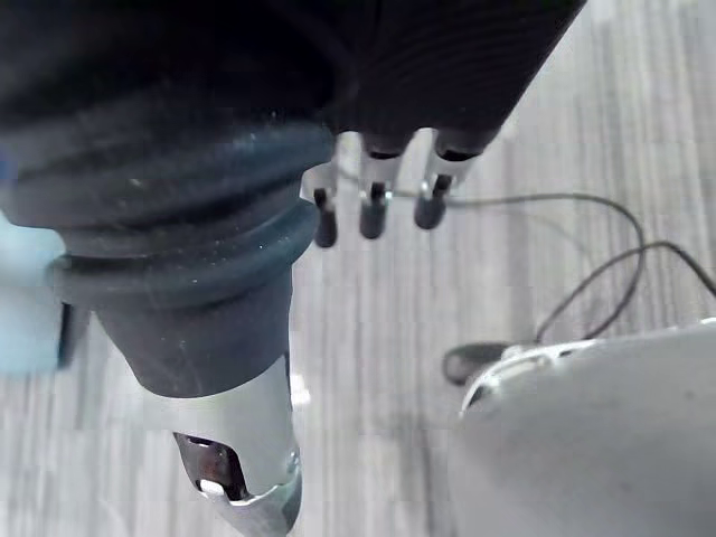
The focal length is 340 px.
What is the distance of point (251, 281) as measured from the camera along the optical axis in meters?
0.074

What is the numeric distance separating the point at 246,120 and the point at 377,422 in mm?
558

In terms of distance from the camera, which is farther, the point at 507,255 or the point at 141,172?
the point at 507,255

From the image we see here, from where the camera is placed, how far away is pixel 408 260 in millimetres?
578

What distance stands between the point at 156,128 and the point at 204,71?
1.5cm

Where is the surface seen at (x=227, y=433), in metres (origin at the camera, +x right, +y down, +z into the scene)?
(-0.058, 0.072, 0.161)

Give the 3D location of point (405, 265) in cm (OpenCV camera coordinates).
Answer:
(9.5, -2.9, 57.8)

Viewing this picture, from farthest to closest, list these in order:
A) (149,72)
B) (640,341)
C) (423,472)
(423,472) → (640,341) → (149,72)

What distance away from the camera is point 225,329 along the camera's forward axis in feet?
0.317

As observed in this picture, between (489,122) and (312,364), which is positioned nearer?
(489,122)

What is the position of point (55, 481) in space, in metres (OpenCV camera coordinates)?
(-0.669, 0.450, 0.750)

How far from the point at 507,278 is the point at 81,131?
552 millimetres

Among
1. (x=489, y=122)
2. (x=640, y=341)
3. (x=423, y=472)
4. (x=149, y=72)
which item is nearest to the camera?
(x=149, y=72)

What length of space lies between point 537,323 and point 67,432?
99.4 cm

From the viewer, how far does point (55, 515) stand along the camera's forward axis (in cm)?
73.8

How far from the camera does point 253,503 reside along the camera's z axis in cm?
18.6

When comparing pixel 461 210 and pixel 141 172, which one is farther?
pixel 461 210

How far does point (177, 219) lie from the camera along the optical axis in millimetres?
72

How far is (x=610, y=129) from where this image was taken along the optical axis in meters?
0.518

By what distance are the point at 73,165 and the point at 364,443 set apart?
57.9 centimetres

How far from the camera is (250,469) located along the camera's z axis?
0.176 meters

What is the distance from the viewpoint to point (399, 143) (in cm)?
9.9

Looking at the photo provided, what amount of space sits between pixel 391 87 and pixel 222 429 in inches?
6.16
